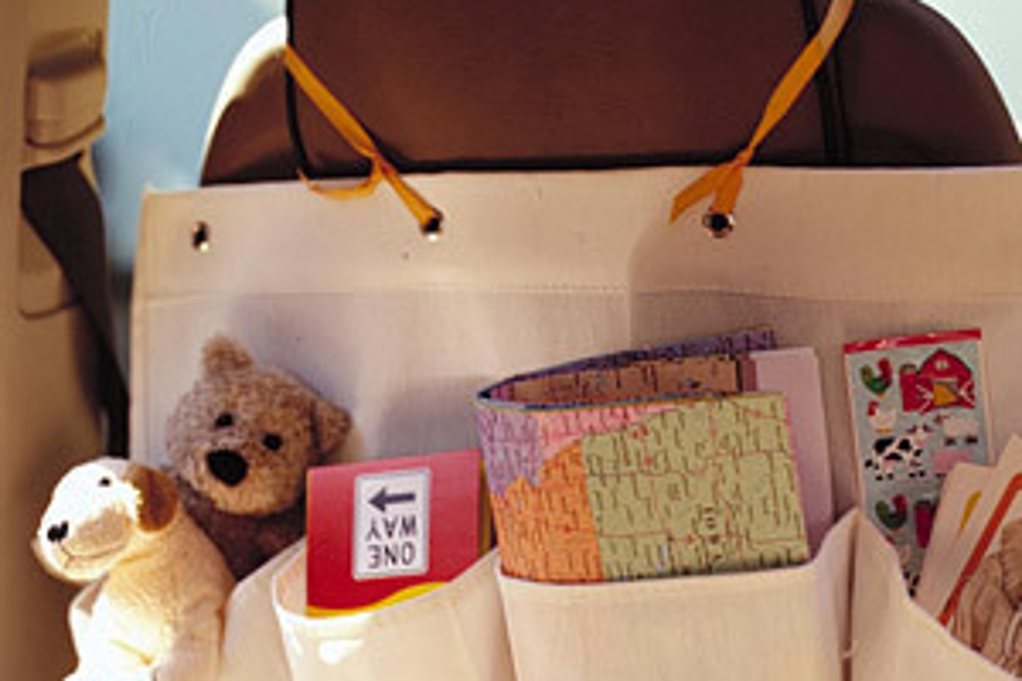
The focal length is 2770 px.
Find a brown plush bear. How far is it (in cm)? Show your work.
Position in the image: (250, 451)
Edge pixels: (240, 345), (250, 570)
Span in the image = √((250 − 240)² + (570 − 345)²) = 225 px
Physical span ≈ 10.5 cm
Distance = focal length × physical span ÷ span in the image = 2770 × 10.5 ÷ 225 = 129.3 cm
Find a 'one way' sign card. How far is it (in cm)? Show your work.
Position in the image: (390, 529)
Edge pixels: (308, 570), (482, 485)
Span in the image = √((482 − 308)² + (570 − 485)²) = 194 px
Physical span ≈ 8.7 cm
Distance = focal length × physical span ÷ span in the image = 2770 × 8.7 ÷ 194 = 124.2 cm
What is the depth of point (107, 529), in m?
1.248
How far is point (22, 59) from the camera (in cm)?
132.5
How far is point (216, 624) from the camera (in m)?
1.294
